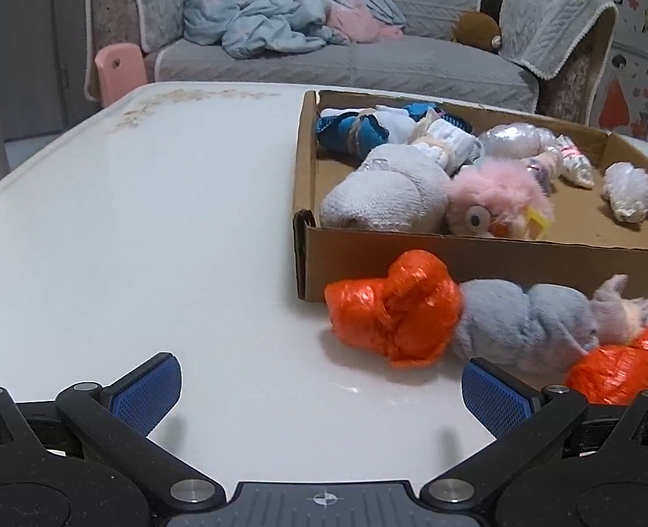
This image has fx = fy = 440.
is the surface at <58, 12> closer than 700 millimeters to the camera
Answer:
no
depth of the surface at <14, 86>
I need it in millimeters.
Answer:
1635 millimeters
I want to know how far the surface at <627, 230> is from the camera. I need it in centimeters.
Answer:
30.5 centimeters
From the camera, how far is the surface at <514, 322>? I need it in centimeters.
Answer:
17.6 centimeters
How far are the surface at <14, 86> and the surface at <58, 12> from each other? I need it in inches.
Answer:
16.9 inches
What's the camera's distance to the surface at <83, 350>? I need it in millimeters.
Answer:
193 millimeters
